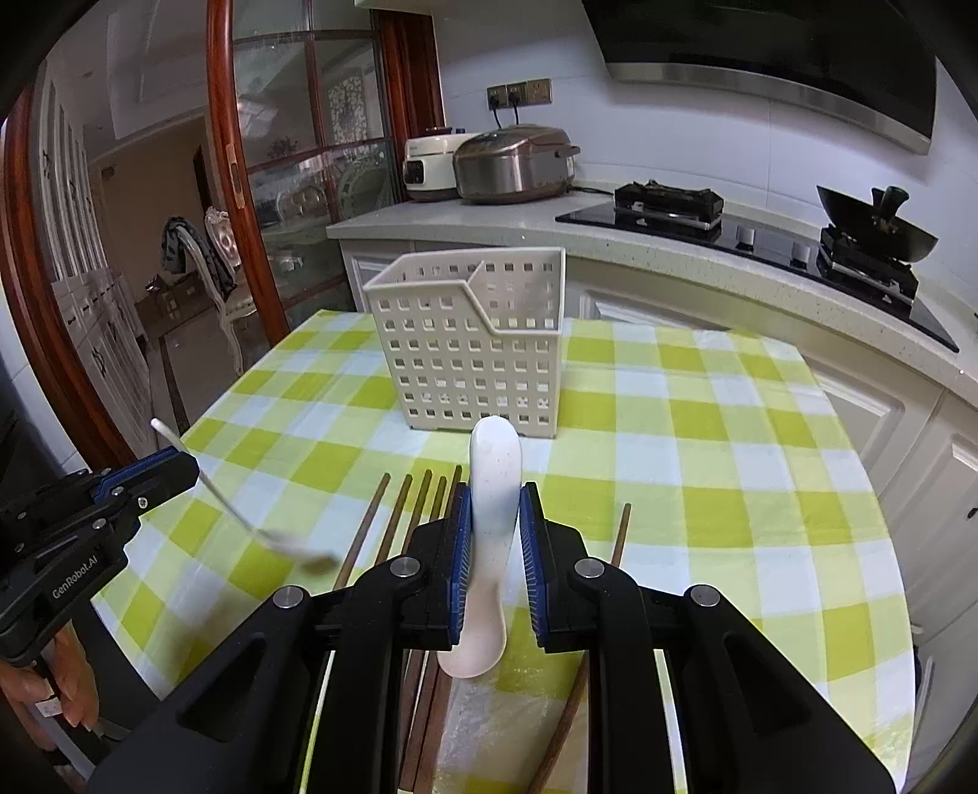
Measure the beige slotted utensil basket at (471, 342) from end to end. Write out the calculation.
Physical size ≈ 16.1 cm
Opposite edges: (460, 430), (465, 249)
Size in pixels = √((465 − 460)² + (430 − 249)²) = 181 px
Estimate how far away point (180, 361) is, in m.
2.445
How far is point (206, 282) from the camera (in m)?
1.635
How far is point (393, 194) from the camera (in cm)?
133.6
